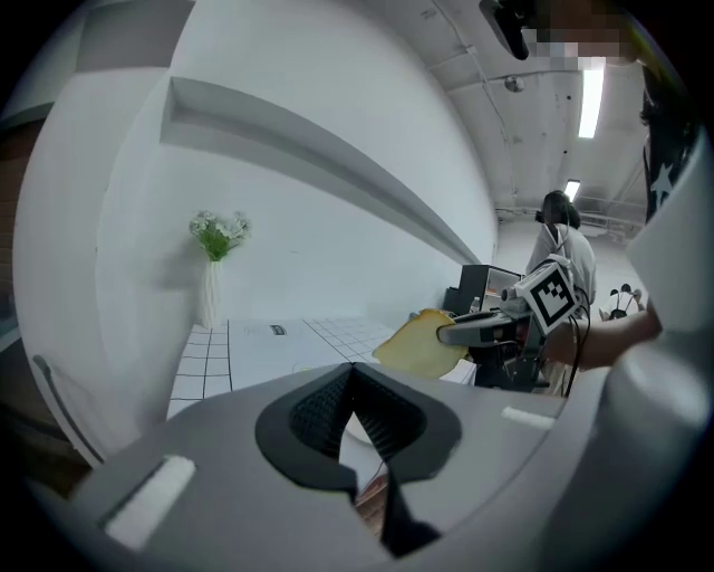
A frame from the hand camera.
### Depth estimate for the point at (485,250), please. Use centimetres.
211 centimeters

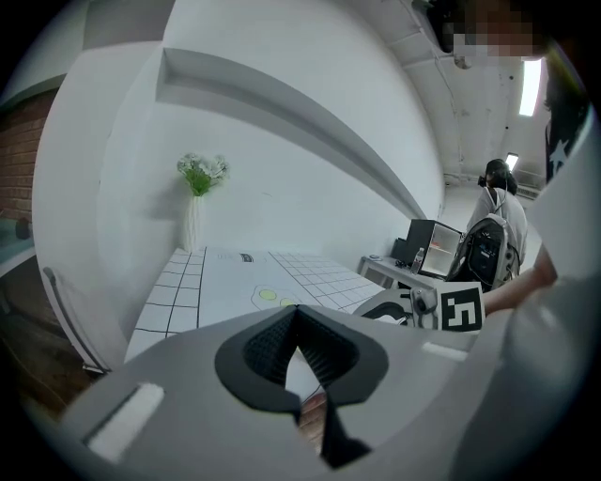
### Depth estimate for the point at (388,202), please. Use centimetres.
116 centimeters

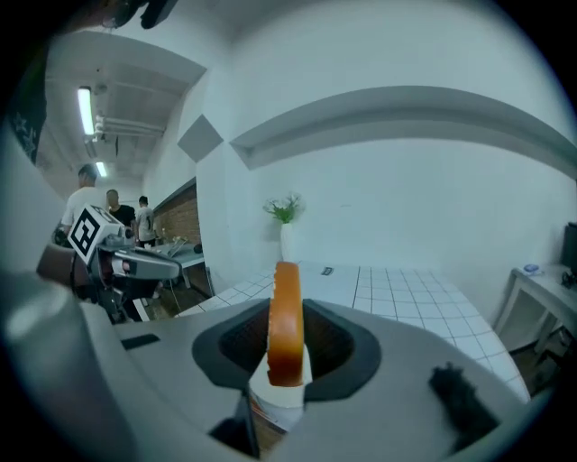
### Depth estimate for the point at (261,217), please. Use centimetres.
80 centimeters

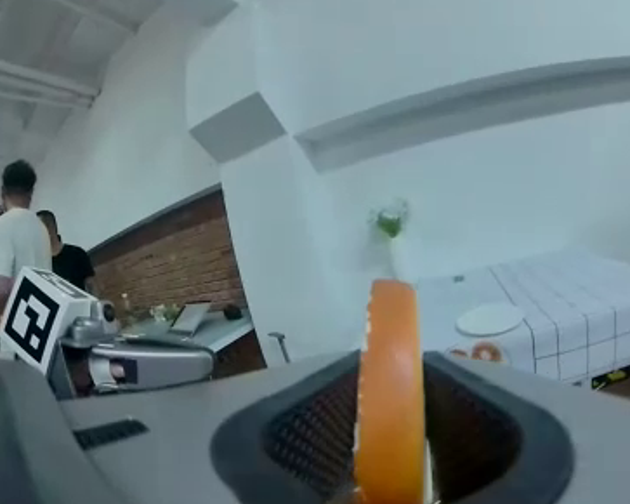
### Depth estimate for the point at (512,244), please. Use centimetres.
79 centimeters

